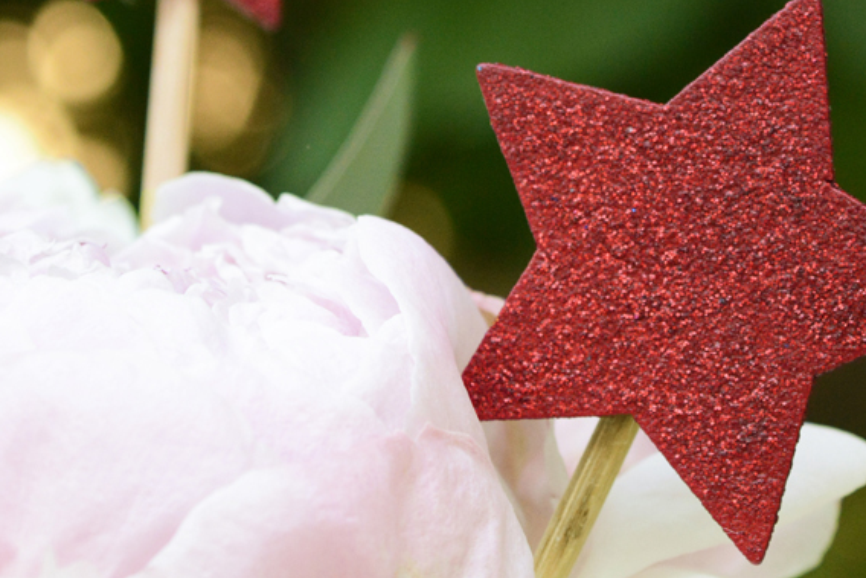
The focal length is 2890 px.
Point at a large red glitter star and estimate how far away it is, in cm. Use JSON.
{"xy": [699, 264], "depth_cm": 42.1}
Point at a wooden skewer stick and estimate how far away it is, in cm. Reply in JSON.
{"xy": [557, 554], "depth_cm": 42.4}
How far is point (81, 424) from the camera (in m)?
0.386
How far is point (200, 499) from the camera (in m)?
0.387
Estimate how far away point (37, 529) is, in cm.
39.1
